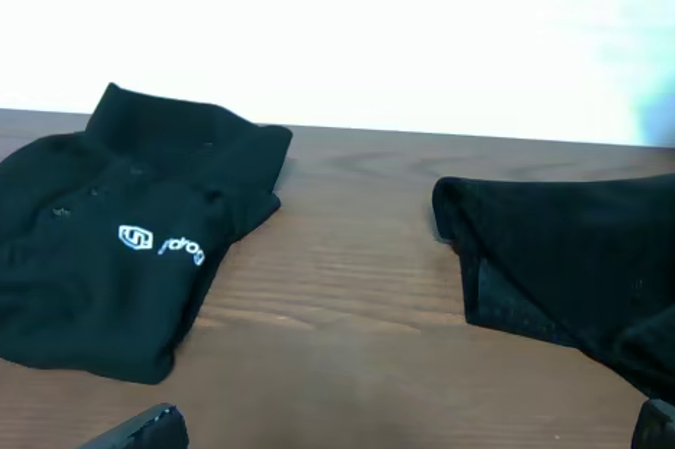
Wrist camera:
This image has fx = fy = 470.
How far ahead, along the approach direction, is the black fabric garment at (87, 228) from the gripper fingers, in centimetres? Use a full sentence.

The forward distance from the fingertips along the tool axis to the black fabric garment at (87, 228) is 23.0 centimetres.

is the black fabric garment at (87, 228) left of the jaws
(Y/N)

Y

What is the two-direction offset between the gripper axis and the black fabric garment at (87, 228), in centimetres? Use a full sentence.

It's 21.9 centimetres to the left and 5.1 centimetres down in the gripper's frame.

